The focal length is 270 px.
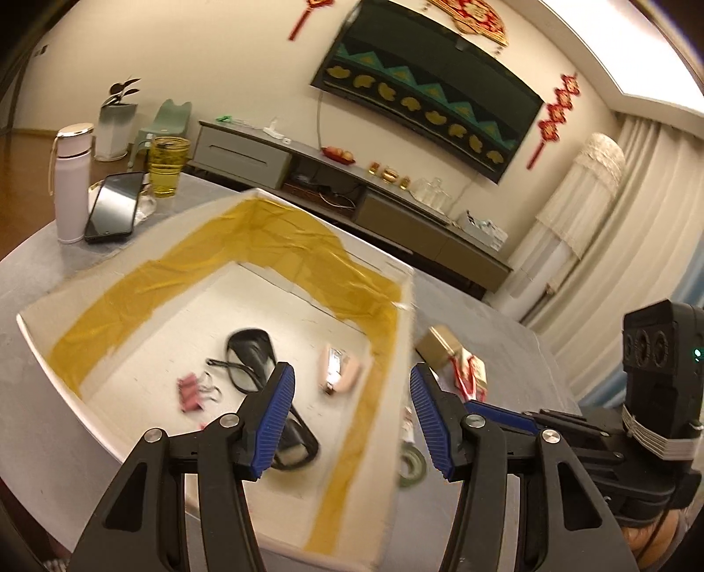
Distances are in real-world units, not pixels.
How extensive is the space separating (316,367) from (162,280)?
0.630 ft

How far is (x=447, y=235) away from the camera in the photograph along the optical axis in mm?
1573

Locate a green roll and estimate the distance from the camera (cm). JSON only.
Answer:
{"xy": [412, 467], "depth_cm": 24.5}

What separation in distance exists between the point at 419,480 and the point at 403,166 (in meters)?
1.825

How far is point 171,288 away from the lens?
9.39 inches

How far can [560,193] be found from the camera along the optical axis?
1408 millimetres

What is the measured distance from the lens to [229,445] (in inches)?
2.56

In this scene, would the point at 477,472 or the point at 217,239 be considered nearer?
the point at 477,472

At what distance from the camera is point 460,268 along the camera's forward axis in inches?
67.26

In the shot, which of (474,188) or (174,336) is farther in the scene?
(474,188)

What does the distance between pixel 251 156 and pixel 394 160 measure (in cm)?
92.9

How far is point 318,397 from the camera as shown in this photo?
0.267m

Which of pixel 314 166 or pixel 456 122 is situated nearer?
pixel 456 122

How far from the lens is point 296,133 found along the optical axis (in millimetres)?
1533

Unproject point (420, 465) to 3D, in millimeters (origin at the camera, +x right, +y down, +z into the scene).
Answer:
(76, 185, 249)

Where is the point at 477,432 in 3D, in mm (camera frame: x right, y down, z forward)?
(38, 41, 69)

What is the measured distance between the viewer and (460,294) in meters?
0.674

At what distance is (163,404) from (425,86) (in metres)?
1.852

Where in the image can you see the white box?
(398, 396)
